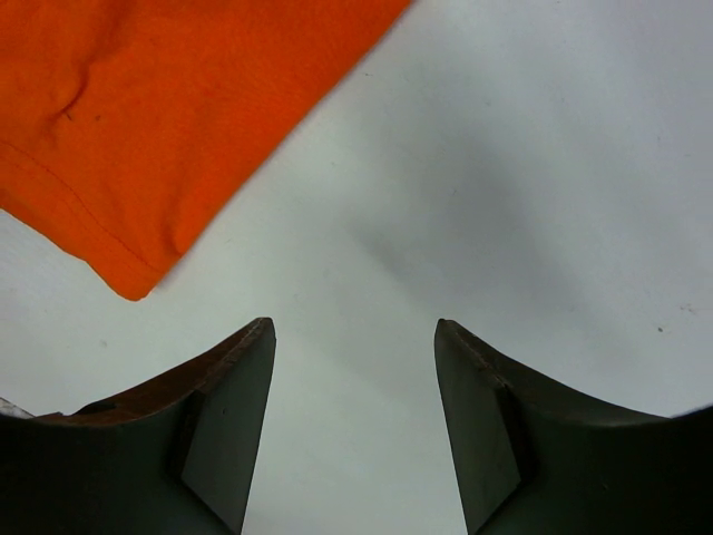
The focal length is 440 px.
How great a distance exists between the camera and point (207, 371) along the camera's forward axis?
0.312ft

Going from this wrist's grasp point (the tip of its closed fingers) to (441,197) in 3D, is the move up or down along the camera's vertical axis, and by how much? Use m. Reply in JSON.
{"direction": "up", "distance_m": 0.052}

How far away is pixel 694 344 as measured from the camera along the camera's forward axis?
0.783 ft

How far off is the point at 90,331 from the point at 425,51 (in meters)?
0.227

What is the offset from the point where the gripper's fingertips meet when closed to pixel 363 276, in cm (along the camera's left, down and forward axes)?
(-0.6, -1.5, 7.4)

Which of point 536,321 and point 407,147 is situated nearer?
point 407,147

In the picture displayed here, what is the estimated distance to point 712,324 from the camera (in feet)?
0.760

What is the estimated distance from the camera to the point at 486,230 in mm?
207

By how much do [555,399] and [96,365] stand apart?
26.6cm

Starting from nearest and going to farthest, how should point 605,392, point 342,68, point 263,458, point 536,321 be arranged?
1. point 342,68
2. point 536,321
3. point 605,392
4. point 263,458

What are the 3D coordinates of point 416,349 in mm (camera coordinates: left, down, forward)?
(-36, 47, 246)

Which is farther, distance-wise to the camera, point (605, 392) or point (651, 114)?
point (605, 392)

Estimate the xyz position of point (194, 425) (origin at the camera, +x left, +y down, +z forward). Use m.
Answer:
(0.028, 0.029, 0.078)

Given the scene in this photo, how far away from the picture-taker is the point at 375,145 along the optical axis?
0.618 ft

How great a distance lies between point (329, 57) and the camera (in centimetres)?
16.9

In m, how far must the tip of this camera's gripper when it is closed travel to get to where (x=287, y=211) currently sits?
0.079

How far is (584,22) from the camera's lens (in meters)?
0.162

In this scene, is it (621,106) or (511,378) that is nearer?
(511,378)

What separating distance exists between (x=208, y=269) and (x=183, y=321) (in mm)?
40

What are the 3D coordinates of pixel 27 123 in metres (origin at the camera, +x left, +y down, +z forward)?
(0.137, -0.060, 0.182)

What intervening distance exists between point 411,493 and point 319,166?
0.249 meters

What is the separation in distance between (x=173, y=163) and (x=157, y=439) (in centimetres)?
15.2

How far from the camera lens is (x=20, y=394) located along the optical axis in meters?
0.275

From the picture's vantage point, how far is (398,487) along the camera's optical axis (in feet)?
1.029

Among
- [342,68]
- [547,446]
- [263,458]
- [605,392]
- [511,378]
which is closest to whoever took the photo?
[547,446]

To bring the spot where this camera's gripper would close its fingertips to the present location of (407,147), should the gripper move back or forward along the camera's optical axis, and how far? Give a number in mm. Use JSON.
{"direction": "forward", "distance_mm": 40}

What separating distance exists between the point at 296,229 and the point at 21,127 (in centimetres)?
12.3
